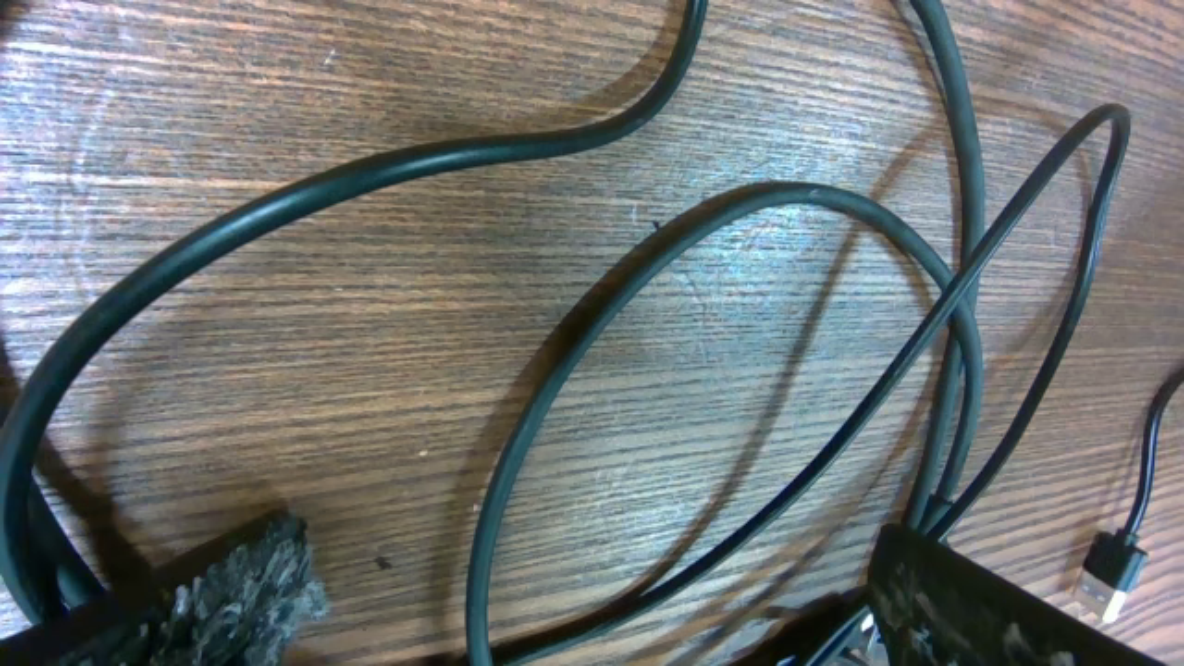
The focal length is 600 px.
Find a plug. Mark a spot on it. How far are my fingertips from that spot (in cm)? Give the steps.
Where the fingertips would meet: pixel (587, 547), depth ≈ 9.5 cm
Plug: pixel (1116, 561), depth ≈ 21.7 cm
Forward = object depth - fingertip depth = 21.7 - 9.5 = 12.2 cm
Right of the fingertips ≈ 19.2 cm
Down from the fingertips ≈ 4.9 cm
Total distance = sqrt(forward^2 + right^2 + down^2) = sqrt(12.2^2 + 19.2^2 + 4.9^2) = 23.3 cm
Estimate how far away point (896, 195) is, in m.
0.133
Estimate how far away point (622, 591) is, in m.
0.129
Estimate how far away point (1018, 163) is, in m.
0.147
